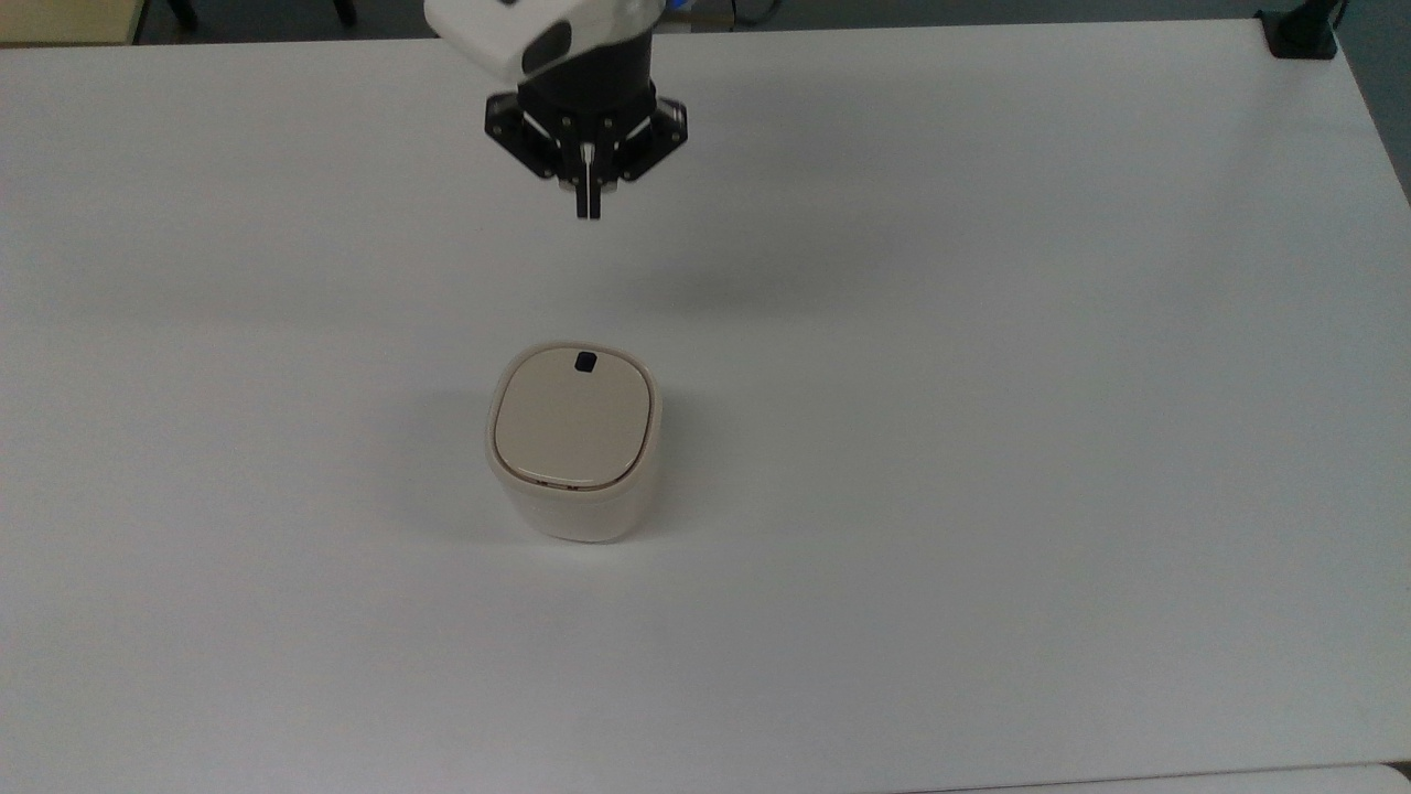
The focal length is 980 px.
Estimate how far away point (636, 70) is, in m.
0.56
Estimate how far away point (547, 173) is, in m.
0.64
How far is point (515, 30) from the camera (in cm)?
47.7
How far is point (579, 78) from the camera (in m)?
0.55
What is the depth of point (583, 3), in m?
0.49
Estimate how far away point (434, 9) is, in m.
0.49
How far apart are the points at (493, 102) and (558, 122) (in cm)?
4.9
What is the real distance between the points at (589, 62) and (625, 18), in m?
0.04
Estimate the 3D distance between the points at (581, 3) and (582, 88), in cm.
6.9
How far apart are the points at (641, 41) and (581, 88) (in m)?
0.04
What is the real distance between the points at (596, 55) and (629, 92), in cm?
3.9
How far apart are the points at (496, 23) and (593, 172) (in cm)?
17.5
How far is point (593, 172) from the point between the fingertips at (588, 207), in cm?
5.1
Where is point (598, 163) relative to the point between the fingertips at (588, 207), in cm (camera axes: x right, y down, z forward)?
1.3, -1.8, -5.5
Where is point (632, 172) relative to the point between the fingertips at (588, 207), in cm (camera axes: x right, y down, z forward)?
3.5, -1.4, -4.7
